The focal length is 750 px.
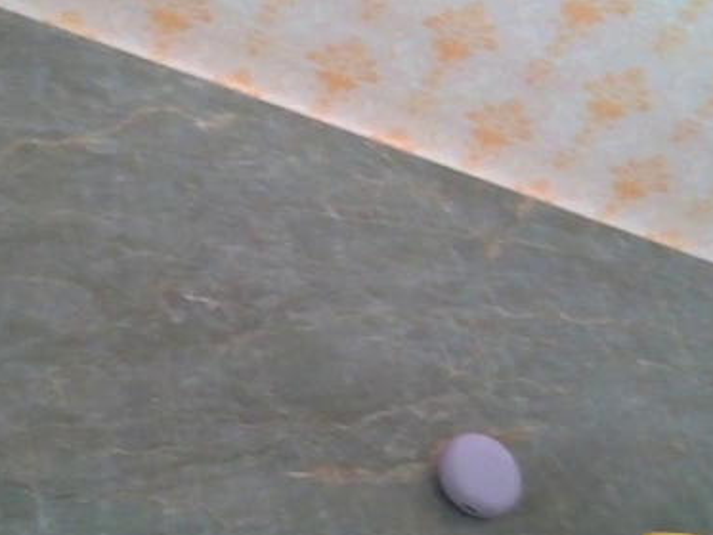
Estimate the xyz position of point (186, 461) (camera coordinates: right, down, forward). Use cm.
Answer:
(-8.9, 10.2, 38.3)

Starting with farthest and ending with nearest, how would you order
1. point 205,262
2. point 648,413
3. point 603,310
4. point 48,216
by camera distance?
point 603,310 > point 648,413 > point 205,262 > point 48,216

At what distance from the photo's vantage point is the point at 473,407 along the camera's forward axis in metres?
0.494

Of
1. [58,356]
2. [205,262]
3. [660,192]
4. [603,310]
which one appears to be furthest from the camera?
[660,192]

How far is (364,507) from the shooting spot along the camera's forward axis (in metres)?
0.412

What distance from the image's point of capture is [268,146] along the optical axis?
572mm

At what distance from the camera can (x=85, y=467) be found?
1.169 feet

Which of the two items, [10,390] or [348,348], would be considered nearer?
[10,390]

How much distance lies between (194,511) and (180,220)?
0.197 metres

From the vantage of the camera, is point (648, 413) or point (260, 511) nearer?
point (260, 511)

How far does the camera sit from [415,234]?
0.581m

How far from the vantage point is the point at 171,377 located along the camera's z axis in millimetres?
410

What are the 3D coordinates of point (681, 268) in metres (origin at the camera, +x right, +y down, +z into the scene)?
(0.286, 0.002, 0.707)

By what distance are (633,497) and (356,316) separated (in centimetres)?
21.3

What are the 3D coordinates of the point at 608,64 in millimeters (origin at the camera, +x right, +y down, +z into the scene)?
(194, -158, 618)

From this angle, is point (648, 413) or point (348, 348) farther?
point (648, 413)

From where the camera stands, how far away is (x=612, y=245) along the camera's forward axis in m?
0.685

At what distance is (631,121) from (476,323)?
24.0cm

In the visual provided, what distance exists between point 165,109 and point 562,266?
0.339m

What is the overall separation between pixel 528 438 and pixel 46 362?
30.3 centimetres

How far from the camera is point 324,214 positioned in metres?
0.549

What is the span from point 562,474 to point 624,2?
34.3 centimetres

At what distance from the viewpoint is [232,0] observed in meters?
0.572
